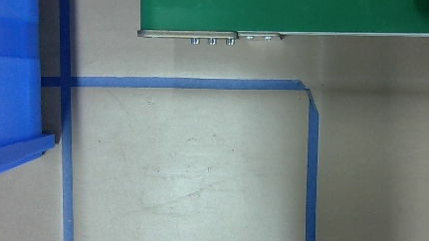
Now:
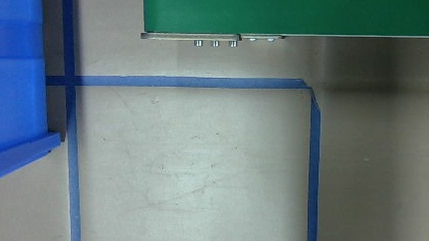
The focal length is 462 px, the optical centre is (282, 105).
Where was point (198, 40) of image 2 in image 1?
[195, 37]
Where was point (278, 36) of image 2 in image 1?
[275, 34]
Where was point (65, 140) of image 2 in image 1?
[59, 142]
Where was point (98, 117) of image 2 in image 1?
[93, 118]
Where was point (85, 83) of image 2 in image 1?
[81, 84]
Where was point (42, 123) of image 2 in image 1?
[36, 124]
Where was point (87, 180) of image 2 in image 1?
[81, 183]
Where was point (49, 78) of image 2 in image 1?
[44, 79]
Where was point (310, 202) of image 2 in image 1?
[308, 206]
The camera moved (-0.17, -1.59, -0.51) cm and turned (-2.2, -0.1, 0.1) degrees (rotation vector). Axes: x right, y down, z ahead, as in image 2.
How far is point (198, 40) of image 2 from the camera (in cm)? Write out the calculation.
Match in image 1: (195, 37)
Lens distortion: small
Without the rotation = (195, 37) rotated by (2.2, 0.1, -0.1) degrees = (195, 19)
Disparity in y = 19 - 40 = -21 px
Pixels from centre = 19 - 105 = -86 px
Depth = (focal length · move down - pixels from centre · move ahead) / disparity = (462 · (-1.59) - (-86) · (-0.51)) / (-21) = (-734.58 - 43.86) / (-21) = -778.44 / (-21) = 37.1 cm
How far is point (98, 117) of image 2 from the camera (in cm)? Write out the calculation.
Match in image 1: (93, 118)
Lens distortion: small
Without the rotation = (93, 118) rotated by (2.2, 0.1, -0.1) degrees = (94, 101)
Disparity in y = 101 - 117 = -16 px
Pixels from centre = 101 - 105 = -4 px
Depth = (focal length · move down - pixels from centre · move ahead) / disparity = (462 · (-1.59) - (-4) · (-0.51)) / (-16) = (-734.58 - 2.04) / (-16) = -736.62 / (-16) = 46.0 cm
